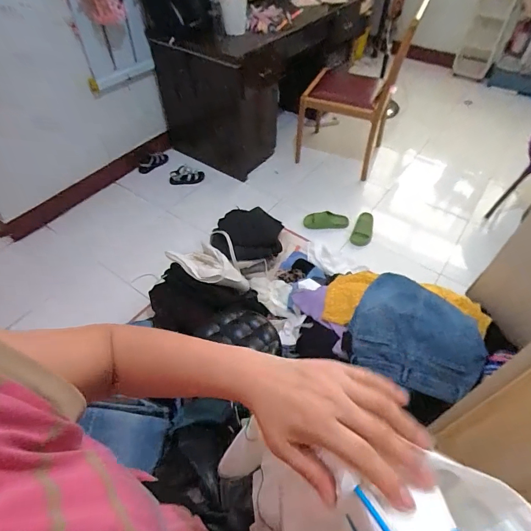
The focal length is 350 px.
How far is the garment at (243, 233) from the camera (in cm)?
175.9
